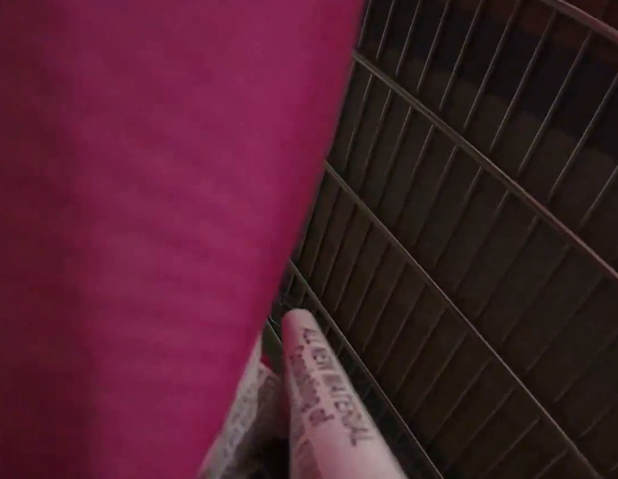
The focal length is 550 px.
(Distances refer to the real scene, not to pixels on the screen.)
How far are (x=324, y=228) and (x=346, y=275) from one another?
1.63 inches

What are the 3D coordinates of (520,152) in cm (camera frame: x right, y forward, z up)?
(9.6, 25.2, 4.2)

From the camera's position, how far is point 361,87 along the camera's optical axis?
0.35m

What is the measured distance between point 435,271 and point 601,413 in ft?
0.39

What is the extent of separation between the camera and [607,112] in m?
0.21

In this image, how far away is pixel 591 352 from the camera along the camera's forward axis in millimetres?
228

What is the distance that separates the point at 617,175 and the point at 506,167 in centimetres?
5.6

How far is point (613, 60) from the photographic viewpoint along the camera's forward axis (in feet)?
0.68

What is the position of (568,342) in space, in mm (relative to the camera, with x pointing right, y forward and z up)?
(118, 238, -44)

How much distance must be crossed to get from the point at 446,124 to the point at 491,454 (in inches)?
7.02

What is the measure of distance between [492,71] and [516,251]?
8.4 cm

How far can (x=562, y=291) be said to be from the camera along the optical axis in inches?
9.41

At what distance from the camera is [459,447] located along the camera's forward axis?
0.30m

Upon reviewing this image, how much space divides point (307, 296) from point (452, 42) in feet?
0.72

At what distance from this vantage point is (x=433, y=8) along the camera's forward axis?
0.29 metres

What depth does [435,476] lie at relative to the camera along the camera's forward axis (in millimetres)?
316

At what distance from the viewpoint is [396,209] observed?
33.2 centimetres

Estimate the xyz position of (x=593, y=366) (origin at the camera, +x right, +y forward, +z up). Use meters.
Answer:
(0.126, 0.227, -0.053)
